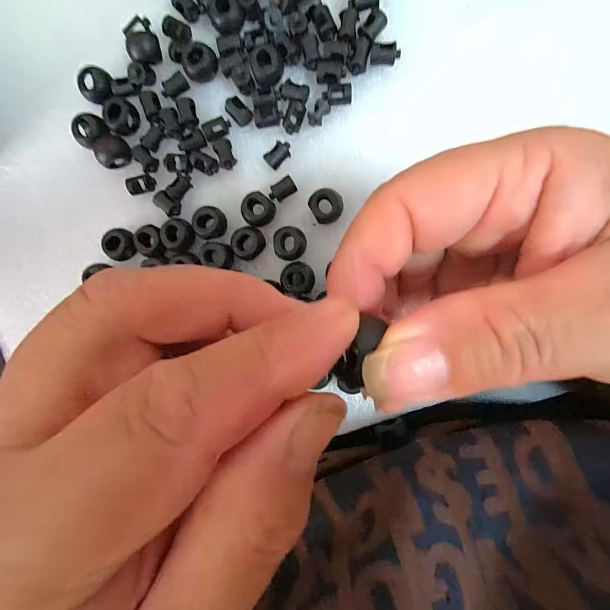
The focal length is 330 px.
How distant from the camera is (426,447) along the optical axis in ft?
0.508

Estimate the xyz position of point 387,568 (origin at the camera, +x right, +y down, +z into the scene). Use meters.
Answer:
(0.029, 0.094, 0.119)

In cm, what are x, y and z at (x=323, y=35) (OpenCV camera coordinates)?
(0.9, -13.6, 16.9)

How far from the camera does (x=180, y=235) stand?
0.177 metres

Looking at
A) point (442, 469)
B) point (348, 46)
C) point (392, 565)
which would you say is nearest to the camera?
point (392, 565)

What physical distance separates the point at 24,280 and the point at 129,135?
0.123 metres

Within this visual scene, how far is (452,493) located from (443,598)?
0.036 metres

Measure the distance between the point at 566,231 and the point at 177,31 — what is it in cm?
20.4

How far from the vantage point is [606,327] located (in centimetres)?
6.6

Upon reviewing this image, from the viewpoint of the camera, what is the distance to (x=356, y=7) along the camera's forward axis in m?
0.166

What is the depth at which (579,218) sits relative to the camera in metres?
0.076

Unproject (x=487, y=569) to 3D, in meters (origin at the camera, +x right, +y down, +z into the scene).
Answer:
(0.069, 0.100, 0.126)

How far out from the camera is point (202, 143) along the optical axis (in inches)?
7.03

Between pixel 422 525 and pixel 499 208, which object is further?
pixel 422 525

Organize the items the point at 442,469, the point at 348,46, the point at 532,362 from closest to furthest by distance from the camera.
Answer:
the point at 532,362 → the point at 442,469 → the point at 348,46

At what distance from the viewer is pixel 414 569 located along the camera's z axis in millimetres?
120

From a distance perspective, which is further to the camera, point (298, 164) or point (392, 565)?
point (298, 164)

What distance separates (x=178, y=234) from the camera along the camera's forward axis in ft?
0.579

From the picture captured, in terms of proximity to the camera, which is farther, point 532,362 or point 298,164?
point 298,164

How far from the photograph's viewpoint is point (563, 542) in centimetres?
12.6

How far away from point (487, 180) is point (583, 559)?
0.140m

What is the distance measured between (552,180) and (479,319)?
0.122 ft

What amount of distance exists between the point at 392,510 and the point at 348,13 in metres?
0.230
